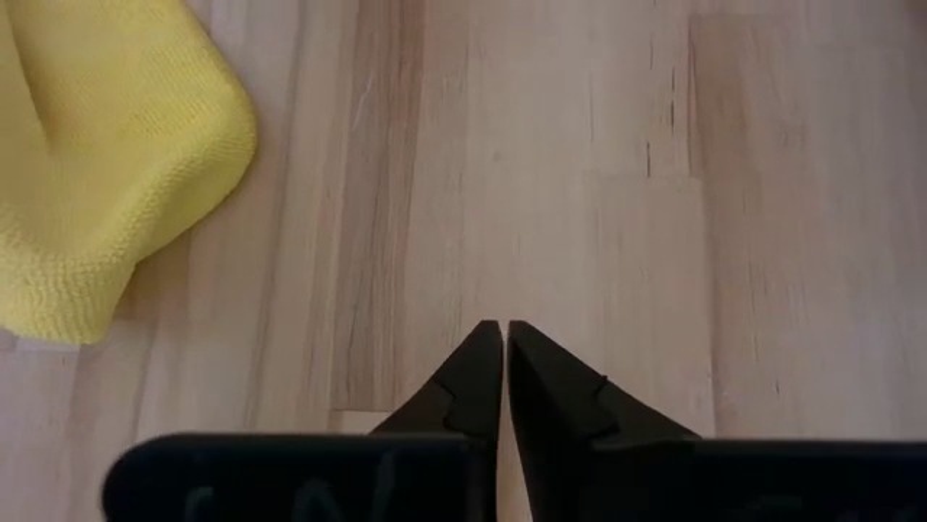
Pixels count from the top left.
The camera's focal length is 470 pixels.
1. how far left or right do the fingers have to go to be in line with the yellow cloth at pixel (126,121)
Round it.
That's 13 cm left.
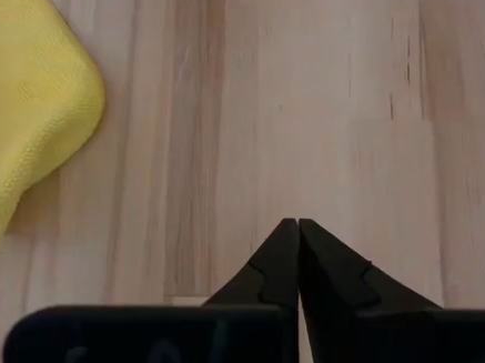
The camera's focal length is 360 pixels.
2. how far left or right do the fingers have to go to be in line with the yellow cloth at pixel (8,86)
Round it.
That's 14 cm left.
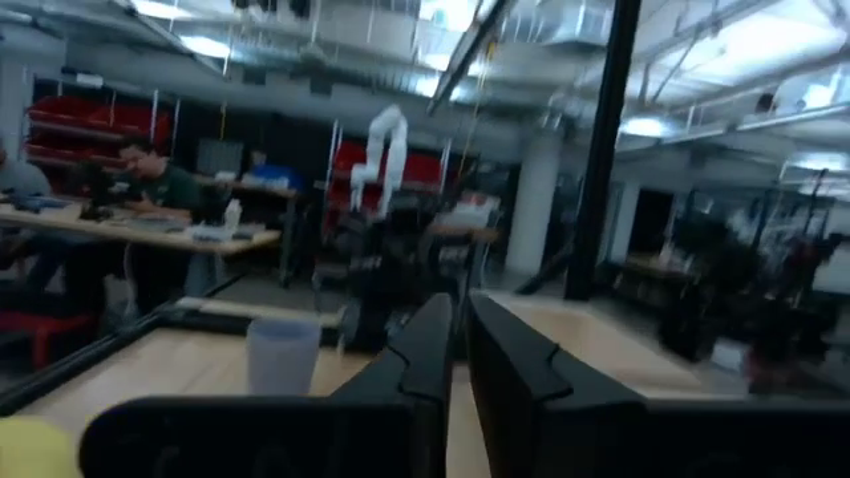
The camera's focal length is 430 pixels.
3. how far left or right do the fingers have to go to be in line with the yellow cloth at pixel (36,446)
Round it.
That's 29 cm left.
